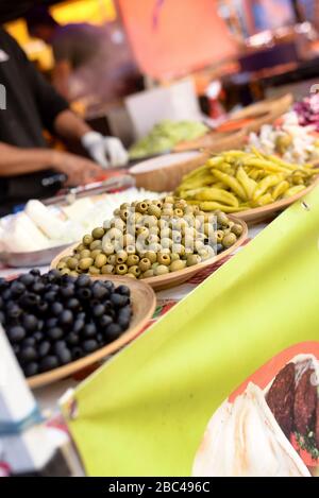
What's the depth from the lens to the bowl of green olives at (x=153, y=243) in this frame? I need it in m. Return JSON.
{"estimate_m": 1.554}

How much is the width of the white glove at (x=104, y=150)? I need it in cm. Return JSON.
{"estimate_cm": 9.1}

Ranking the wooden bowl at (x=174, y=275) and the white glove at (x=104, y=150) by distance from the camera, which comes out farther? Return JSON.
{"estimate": "white glove"}

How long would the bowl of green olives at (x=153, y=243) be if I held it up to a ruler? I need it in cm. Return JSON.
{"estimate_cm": 33.3}

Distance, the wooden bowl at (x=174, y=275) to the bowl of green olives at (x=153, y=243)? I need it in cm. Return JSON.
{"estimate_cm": 8.2}

